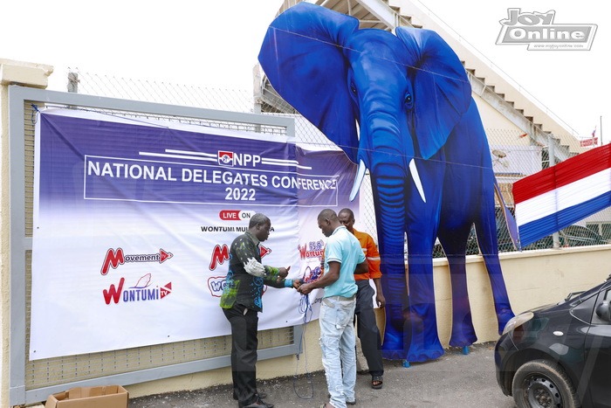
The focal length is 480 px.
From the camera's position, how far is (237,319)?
4.74m

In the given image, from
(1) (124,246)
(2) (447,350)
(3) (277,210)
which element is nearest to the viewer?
(1) (124,246)

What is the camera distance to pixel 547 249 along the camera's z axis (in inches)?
330

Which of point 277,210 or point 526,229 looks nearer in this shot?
point 277,210

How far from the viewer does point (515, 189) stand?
27.6 feet

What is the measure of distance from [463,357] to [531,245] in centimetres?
267

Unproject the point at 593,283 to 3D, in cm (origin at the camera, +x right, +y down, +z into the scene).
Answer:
(530, 146, 886)

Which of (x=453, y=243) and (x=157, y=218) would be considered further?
(x=453, y=243)

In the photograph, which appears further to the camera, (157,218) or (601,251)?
(601,251)

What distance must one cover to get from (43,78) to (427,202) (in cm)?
508

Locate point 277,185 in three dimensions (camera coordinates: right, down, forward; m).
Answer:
(-0.33, -0.21, 5.60)

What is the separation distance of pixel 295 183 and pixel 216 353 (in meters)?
2.10

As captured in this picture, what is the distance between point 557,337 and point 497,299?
3431mm

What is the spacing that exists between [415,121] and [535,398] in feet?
13.2

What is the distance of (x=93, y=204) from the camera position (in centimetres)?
444

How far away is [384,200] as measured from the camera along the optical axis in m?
6.64

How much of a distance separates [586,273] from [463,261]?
3087 mm

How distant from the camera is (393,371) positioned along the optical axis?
618 centimetres

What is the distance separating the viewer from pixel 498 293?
298 inches

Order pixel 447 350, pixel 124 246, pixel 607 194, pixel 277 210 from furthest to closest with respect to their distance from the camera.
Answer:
pixel 607 194 > pixel 447 350 > pixel 277 210 > pixel 124 246

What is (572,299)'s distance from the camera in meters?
4.45

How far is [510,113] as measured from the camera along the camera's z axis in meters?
16.5

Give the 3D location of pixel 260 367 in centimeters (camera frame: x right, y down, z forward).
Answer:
(-51, 187, 552)
